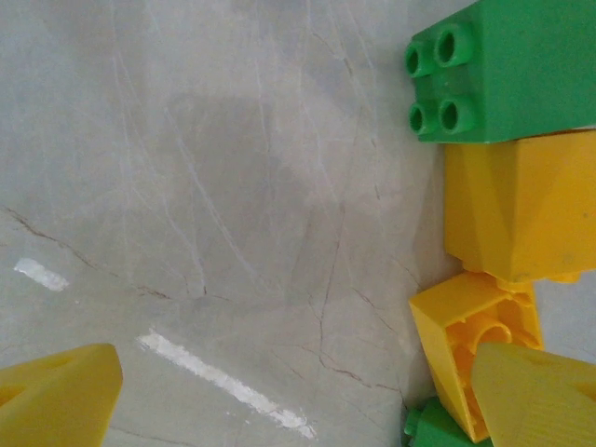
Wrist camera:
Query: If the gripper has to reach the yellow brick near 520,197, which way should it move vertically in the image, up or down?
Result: Up.
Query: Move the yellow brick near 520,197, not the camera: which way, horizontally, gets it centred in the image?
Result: Left.
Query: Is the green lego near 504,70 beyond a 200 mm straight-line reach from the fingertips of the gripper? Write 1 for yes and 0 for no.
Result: 0
